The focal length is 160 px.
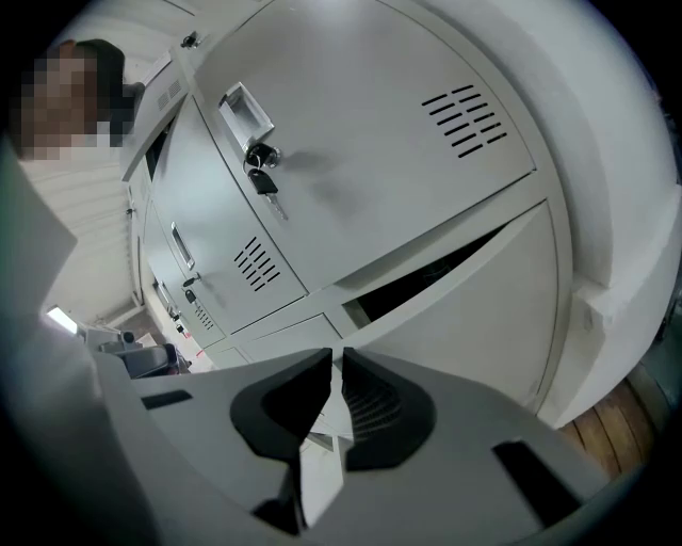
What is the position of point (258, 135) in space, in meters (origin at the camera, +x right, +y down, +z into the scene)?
(-0.087, -0.143, 0.131)

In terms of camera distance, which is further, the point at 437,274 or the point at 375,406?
the point at 437,274

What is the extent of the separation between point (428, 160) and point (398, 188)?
37 millimetres

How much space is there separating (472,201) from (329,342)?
0.244m

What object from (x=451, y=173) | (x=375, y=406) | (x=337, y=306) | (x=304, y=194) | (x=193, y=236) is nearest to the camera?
(x=375, y=406)

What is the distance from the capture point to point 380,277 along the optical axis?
6.68 inches

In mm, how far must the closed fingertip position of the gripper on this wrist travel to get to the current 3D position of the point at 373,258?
87

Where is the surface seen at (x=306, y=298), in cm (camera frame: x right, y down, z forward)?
(-4.4, 3.7, 20.8)

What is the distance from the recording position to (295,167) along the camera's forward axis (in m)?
0.138

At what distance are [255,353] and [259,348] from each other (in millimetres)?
35

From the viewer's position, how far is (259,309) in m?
0.246

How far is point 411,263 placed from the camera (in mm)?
155

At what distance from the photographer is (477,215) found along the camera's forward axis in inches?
4.69

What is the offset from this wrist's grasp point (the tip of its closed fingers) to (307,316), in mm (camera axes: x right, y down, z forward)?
(-38, 12, 113)

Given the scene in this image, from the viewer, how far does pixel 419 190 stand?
0.121m

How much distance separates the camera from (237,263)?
0.224 metres

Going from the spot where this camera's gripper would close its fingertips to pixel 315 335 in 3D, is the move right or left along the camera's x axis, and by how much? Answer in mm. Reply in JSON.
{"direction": "left", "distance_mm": 28}

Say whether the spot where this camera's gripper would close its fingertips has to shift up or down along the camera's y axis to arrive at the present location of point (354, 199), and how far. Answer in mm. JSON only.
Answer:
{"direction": "up", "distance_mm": 116}

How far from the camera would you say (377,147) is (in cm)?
11.6

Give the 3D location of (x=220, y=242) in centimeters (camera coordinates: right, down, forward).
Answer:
(-19.0, -4.4, 22.0)

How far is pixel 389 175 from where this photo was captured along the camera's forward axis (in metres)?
0.122

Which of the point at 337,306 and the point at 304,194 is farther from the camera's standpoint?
the point at 337,306

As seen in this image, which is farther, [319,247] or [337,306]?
[337,306]

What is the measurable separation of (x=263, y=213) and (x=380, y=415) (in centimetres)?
21.7

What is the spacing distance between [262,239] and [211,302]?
0.230 meters

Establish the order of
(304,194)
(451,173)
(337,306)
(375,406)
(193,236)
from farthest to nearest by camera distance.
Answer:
(193,236)
(337,306)
(304,194)
(451,173)
(375,406)

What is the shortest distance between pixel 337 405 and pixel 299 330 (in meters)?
0.236
